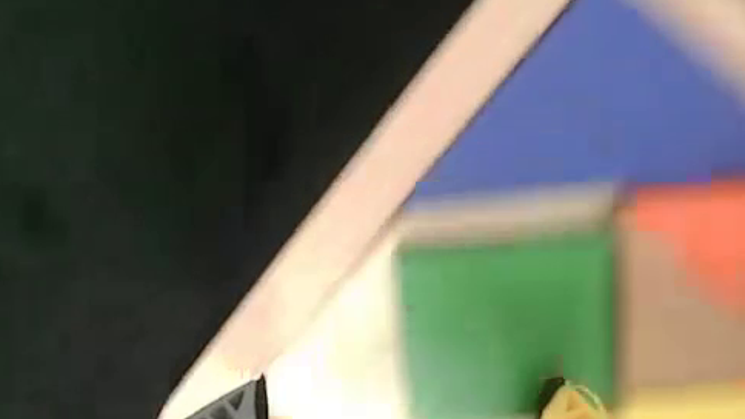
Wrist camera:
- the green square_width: 36 mm
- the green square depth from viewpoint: 123 mm
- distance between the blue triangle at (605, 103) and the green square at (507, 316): 38 mm
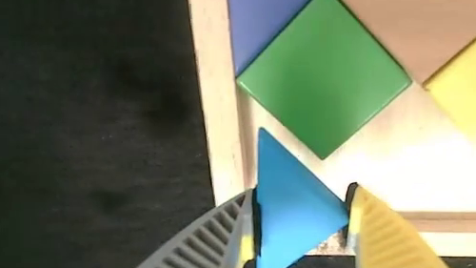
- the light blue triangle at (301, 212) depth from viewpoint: 117 mm
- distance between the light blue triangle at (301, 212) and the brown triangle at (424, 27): 61 mm
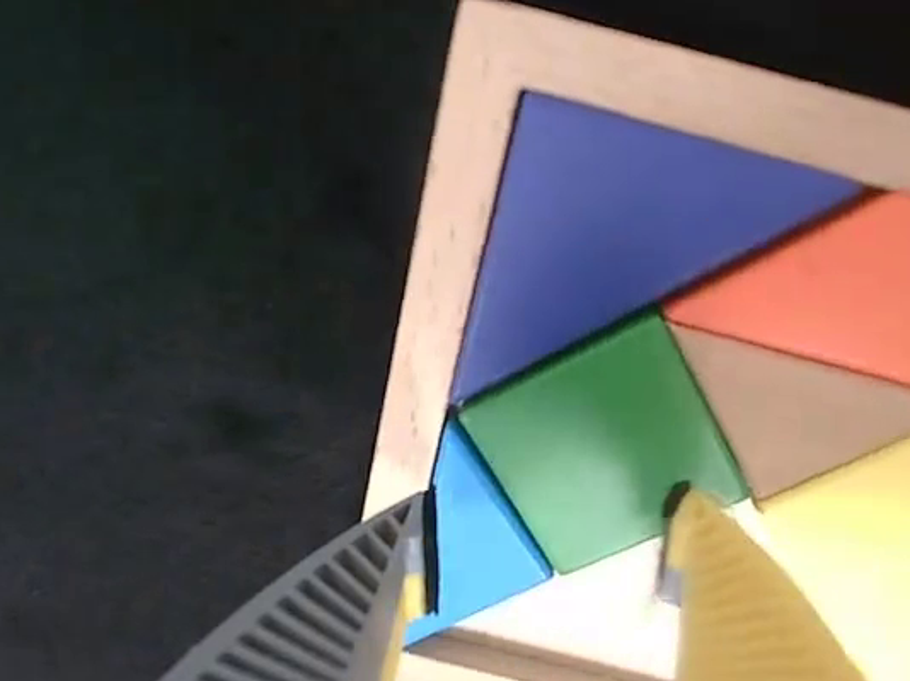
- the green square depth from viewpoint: 126 mm
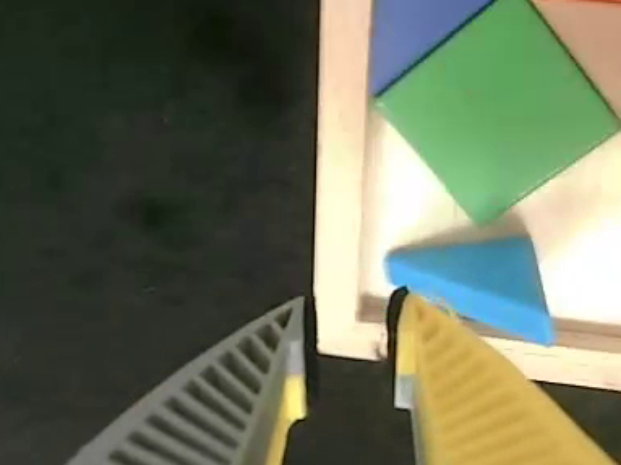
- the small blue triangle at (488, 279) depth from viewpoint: 159 mm
